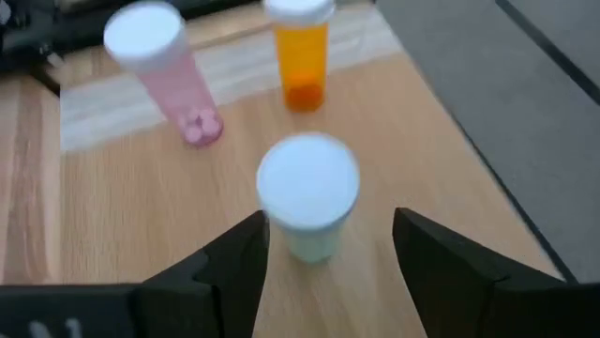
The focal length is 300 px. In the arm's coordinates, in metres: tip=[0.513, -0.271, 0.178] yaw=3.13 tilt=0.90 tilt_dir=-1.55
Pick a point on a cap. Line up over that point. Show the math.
Cap: pixel (307, 175)
Going straight down, the gripper lands at: (333, 221)
Offset right in the image: about -0.008 m
Offset up in the image: about -0.003 m
Image right, in the arm's axes = (cos(yaw), sin(yaw)) = (cos(3.13), sin(3.13)) = (-1.000, 0.012)
Image up, in the arm's axes = (-sin(yaw), cos(yaw)) = (-0.012, -1.000)
Move = offset right * image right + offset up * image up = -0.008 * (-1.000, 0.012) + (-0.003) * (-0.012, -1.000) = (0.008, 0.003) m
Goal = tip + move = (0.513, -0.271) + (0.008, 0.003) = (0.521, -0.268) m
Distance to move = sqrt(0.008^2 + 0.003^2) = 0.009 m
Lined up before moving (within 0.02 m)? 0.009 < 0.02, so yes
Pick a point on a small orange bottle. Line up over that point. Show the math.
Small orange bottle: pixel (301, 17)
Going straight down, the gripper lands at: (333, 221)
Offset right in the image: about -0.010 m
Offset up in the image: about 0.060 m
Image right, in the arm's axes = (cos(yaw), sin(yaw)) = (cos(3.13), sin(3.13)) = (-1.000, 0.012)
Image up, in the arm's axes = (-sin(yaw), cos(yaw)) = (-0.012, -1.000)
Move = offset right * image right + offset up * image up = -0.010 * (-1.000, 0.012) + 0.060 * (-0.012, -1.000) = (0.009, -0.060) m
Goal = tip + move = (0.513, -0.271) + (0.009, -0.060) = (0.522, -0.331) m
Distance to move = sqrt(0.009^2 + (-0.060)^2) = 0.061 m
Lined up before moving (within 0.02 m)? 0.061 >= 0.02, so no
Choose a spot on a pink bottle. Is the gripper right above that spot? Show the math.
Pink bottle: pixel (146, 45)
Going straight down, the gripper lands at: (333, 221)
Offset right in the image: about -0.061 m
Offset up in the image: about 0.044 m
Image right, in the arm's axes = (cos(yaw), sin(yaw)) = (cos(3.13), sin(3.13)) = (-1.000, 0.012)
Image up, in the arm's axes = (-sin(yaw), cos(yaw)) = (-0.012, -1.000)
Move = offset right * image right + offset up * image up = -0.061 * (-1.000, 0.012) + 0.044 * (-0.012, -1.000) = (0.060, -0.045) m
Goal = tip + move = (0.513, -0.271) + (0.060, -0.045) = (0.573, -0.316) m
Distance to move = sqrt(0.060^2 + (-0.045)^2) = 0.075 m
Lined up (within 0.02 m)? 0.075 >= 0.02, so no
